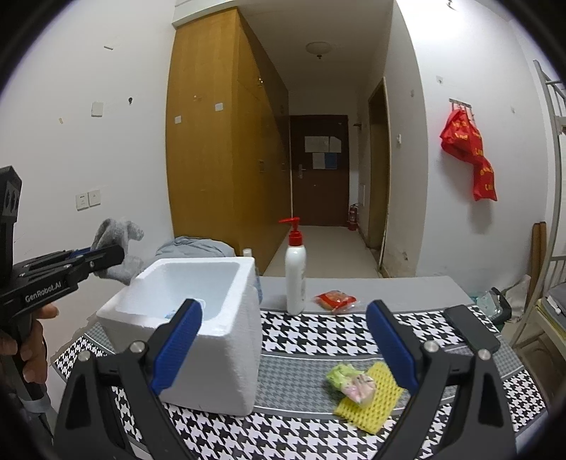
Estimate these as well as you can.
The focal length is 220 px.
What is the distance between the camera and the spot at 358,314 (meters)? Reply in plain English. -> In this image, the depth of the spot at 358,314 is roughly 0.428 meters.
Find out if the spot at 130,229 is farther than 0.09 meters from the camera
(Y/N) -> Y
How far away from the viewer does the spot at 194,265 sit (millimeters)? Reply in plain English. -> The spot at 194,265 appears at a camera distance of 321 millimeters.
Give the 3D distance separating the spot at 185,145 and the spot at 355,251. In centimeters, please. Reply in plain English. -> The spot at 355,251 lies at a distance from the spot at 185,145 of about 237.1 centimeters.
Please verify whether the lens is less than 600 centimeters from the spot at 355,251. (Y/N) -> Y
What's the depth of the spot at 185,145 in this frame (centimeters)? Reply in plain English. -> The camera sees the spot at 185,145 at a depth of 140.5 centimeters.
